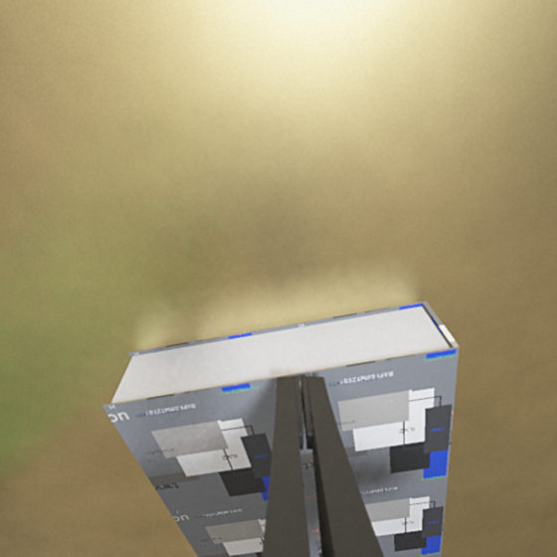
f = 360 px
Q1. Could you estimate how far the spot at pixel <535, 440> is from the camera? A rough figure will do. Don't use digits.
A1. Twenty-two centimetres

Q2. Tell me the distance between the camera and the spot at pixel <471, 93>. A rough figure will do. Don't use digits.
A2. Twelve centimetres

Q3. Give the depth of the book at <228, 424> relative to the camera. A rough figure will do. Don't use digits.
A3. Sixteen centimetres

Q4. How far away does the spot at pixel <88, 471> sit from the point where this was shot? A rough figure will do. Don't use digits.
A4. Twenty-two centimetres

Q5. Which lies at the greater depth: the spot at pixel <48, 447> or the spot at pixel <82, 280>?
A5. The spot at pixel <48, 447>

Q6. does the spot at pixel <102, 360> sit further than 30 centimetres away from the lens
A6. No

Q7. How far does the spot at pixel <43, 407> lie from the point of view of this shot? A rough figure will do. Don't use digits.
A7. Nineteen centimetres

